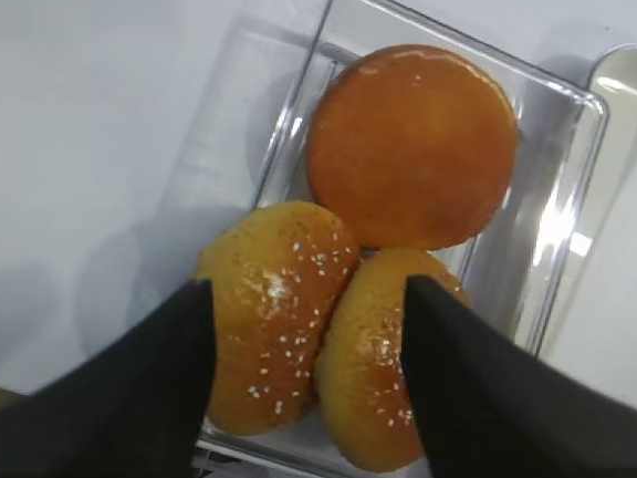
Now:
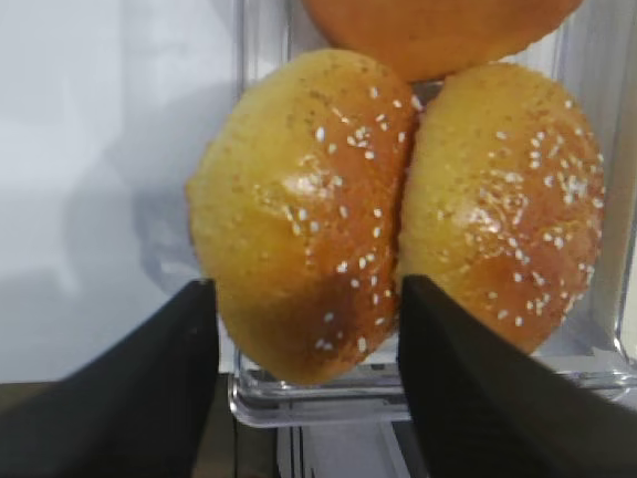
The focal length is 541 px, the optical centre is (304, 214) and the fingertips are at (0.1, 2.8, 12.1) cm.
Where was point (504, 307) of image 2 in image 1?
[383, 406]
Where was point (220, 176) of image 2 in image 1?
[226, 251]
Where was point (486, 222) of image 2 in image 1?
[383, 340]
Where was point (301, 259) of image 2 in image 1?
[259, 321]
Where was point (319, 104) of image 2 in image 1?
[300, 230]
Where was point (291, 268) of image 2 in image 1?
[251, 324]
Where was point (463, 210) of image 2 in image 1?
[371, 327]
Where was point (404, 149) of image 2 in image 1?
[344, 279]
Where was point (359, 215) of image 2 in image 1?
[304, 307]
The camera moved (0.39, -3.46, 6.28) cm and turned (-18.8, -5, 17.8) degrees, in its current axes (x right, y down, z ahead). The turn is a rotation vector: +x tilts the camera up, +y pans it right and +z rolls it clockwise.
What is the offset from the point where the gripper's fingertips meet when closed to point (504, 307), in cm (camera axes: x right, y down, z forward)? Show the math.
Match in image 1: (383, 406)
Lens distortion: small
With the camera's turn undone = (383, 406) rotated by (18.8, 5, -17.8) degrees = (453, 187)
Shift in y = 187 − 307 = -120 px
Pixels from centre = 187 − 214 = -27 px
Depth = (focal length × move down − pixels from centre × move ahead) ÷ shift = (541 × (-3.46) − (-27) × 6.28) ÷ (-120) = (-1871.86 − (-169.56)) ÷ (-120) = -1702.3 ÷ (-120) = 14.2 cm
Right of the camera = (x − centre x) × depth ÷ focal length = (504 − 304) × 14.2 ÷ 541 = 5.2 cm
Down from the camera = (y − centre y) × depth ÷ focal length = (307 − 214) × 14.2 ÷ 541 = 2.4 cm
Offset = (right, down, depth) − fingertips = (5.2, 2.4, 14.2) − (0.1, 2.8, 12.1) = (5.1, -0.4, 2.1) cm
Between the fingers? no
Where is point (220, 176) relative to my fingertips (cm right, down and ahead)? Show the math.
Match in image 1: (226, 251)
Lens distortion: small
With the camera's turn undone = (226, 251) rotated by (18.8, 5, -17.8) degrees = (259, 89)
Shift in y = 89 − 176 = -87 px
Pixels from centre = 89 − 214 = -125 px
Depth = (focal length × move down − pixels from centre × move ahead) ÷ shift = (541 × (-3.46) − (-125) × 6.28) ÷ (-87) = (-1871.86 − (-785)) ÷ (-87) = -1086.86 ÷ (-87) = 12.5 cm
Right of the camera = (x − centre x) × depth ÷ focal length = (220 − 304) × 12.5 ÷ 541 = -1.9 cm
Down from the camera = (y − centre y) × depth ÷ focal length = (176 − 214) × 12.5 ÷ 541 = -0.9 cm
Offset = (right, down, depth) − fingertips = (-1.9, -0.9, 12.5) − (0.1, 2.8, 12.1) = (-2.0, -3.7, 0.4) cm
Between the fingers? no
